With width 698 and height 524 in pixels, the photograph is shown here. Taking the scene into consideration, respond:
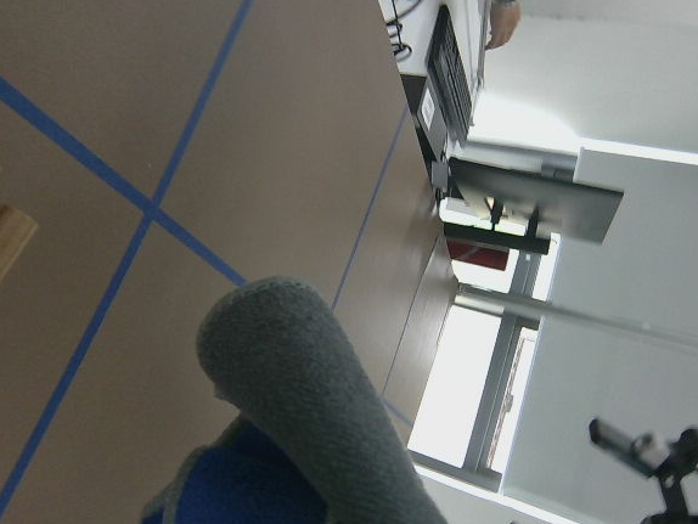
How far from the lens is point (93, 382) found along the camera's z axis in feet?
1.352

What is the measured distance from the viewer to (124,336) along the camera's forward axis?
427 mm

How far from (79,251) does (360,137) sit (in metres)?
0.395

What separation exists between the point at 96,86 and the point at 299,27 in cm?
22.4

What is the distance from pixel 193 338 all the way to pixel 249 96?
0.709 ft

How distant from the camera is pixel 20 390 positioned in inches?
14.15

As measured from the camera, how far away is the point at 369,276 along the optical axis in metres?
0.853

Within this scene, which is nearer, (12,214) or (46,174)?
(12,214)

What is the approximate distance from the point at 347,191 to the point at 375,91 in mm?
125

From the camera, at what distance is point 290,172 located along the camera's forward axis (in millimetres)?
567

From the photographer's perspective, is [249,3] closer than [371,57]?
Yes

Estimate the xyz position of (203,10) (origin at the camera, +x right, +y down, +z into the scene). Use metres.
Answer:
(-0.102, -0.177, 0.400)

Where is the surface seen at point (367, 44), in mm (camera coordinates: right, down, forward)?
(21, -244, 633)

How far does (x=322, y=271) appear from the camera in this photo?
2.306 feet

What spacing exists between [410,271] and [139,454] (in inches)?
25.17

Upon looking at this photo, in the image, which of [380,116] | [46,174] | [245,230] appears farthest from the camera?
[380,116]

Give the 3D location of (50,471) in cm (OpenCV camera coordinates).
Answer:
(-21.0, 14.7, 40.2)

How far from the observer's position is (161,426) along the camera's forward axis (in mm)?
502

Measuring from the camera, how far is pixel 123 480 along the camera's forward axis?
1.569ft

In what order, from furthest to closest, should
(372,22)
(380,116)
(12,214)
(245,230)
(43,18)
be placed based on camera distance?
(380,116) > (372,22) > (245,230) > (43,18) > (12,214)

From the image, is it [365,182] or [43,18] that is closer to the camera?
[43,18]

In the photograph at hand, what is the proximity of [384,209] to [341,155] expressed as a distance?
197 millimetres

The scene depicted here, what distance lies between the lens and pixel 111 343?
0.418 metres
